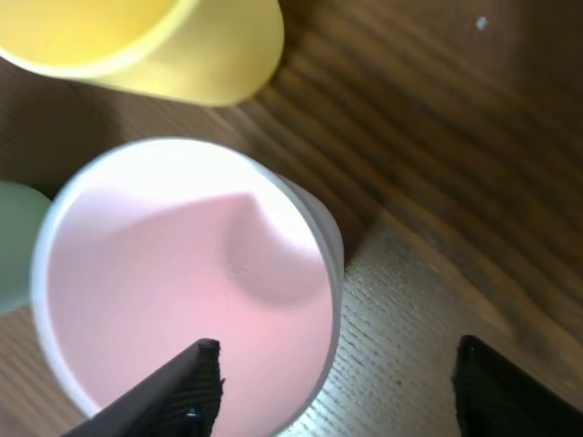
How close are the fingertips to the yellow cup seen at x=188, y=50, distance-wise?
3.3 in.
